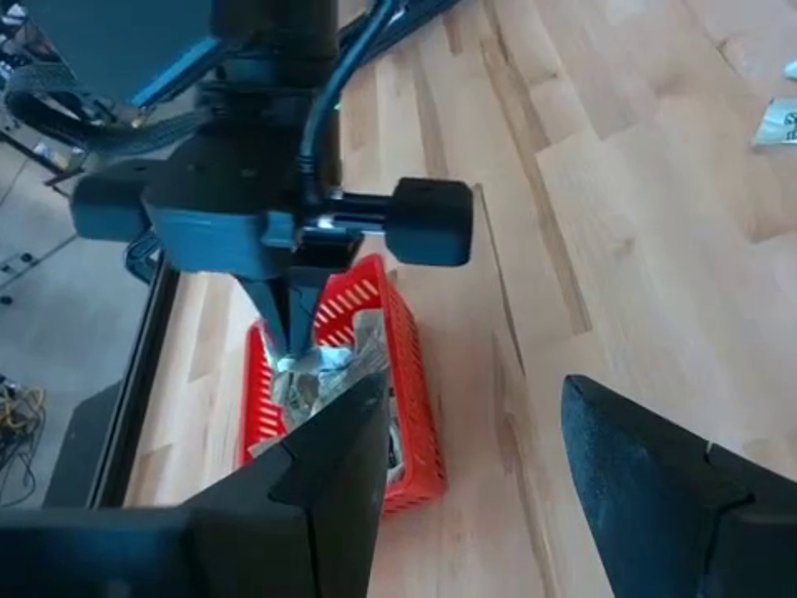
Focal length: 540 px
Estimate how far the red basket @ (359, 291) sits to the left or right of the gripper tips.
2.2 inches to the left
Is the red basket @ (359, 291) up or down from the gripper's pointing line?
Down
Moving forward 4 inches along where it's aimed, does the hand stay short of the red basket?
Yep
